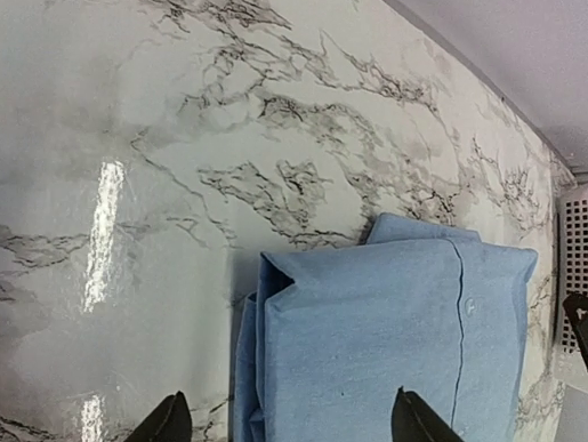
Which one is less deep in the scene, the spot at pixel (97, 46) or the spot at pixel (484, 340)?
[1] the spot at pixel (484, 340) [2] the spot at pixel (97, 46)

[2]

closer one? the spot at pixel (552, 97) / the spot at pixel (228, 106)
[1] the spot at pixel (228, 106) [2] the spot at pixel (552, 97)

[1]

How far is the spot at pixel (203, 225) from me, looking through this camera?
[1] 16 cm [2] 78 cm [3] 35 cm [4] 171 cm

[1]

